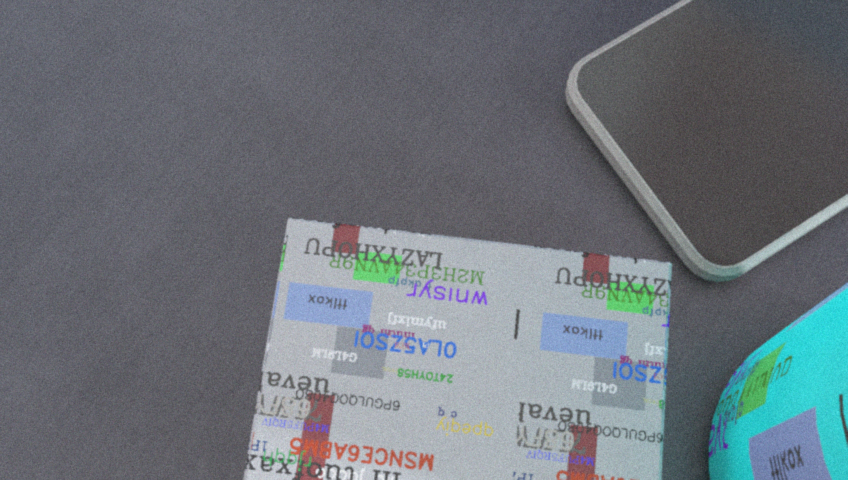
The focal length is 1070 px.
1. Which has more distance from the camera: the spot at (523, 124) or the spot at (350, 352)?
The spot at (523, 124)
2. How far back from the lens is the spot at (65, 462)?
25.1 cm
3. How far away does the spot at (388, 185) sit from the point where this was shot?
27.4 cm
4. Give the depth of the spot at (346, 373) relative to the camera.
23.1 cm
